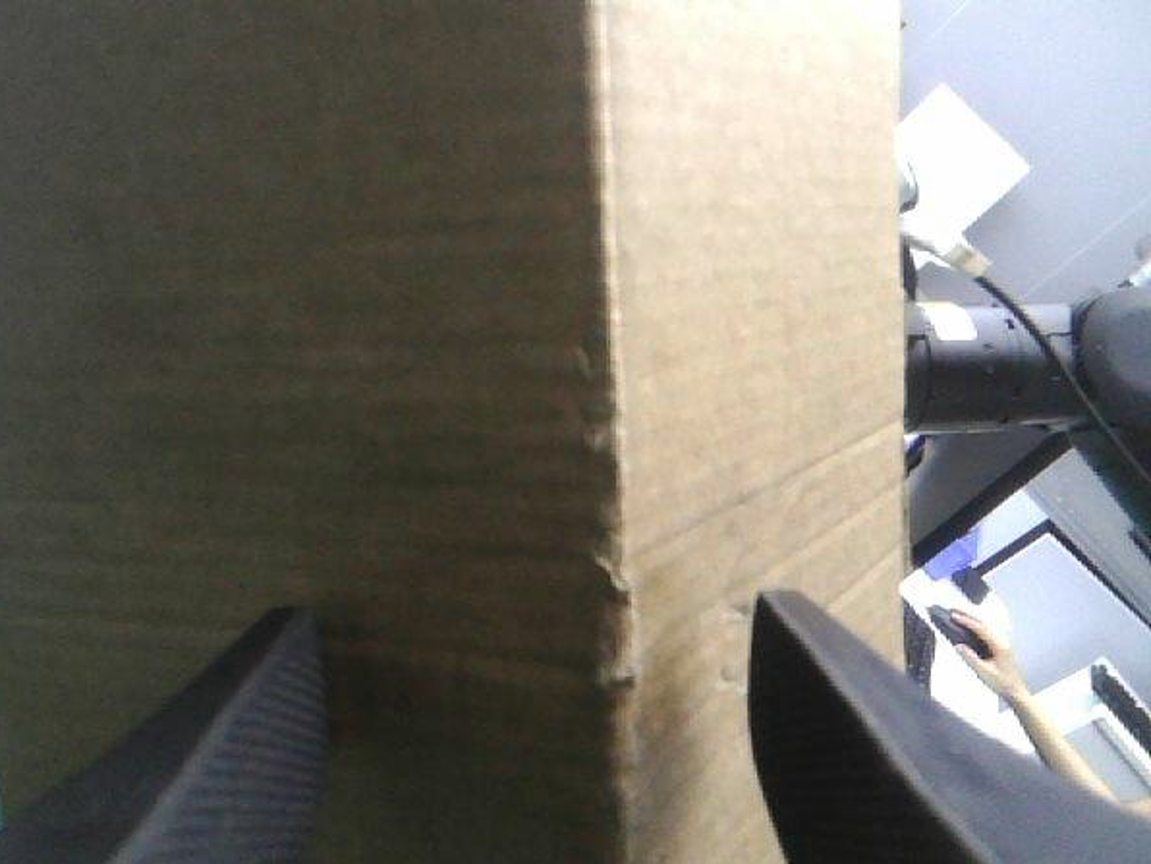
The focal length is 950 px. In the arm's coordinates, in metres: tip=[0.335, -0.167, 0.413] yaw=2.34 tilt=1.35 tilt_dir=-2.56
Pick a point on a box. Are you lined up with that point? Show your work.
Box: at (601, 385)
Going straight down, the gripper lands at: (538, 667)
Offset right in the image ≈ -0.020 m (measured parallel to the ground, though from here the point appears right of the landing spot)
Offset up in the image ≈ 0.004 m
Image right, in the arm's axes = (cos(yaw), sin(yaw)) = (cos(2.34), sin(2.34)) = (-0.696, 0.718)
Image up, in the arm's axes = (-sin(yaw), cos(yaw)) = (-0.718, -0.696)
Move = offset right × image right + offset up × image up = -0.020 × (-0.696, 0.718) + 0.004 × (-0.718, -0.696) = (0.011, -0.017) m
Target = tip + move = (0.335, -0.167) + (0.011, -0.017) = (0.346, -0.184) m
Distance to move = √(0.011² + (-0.017)²) = 0.02025 m
Lined up (within 0.02 m)? 0.02025 ≥ 0.02, so no
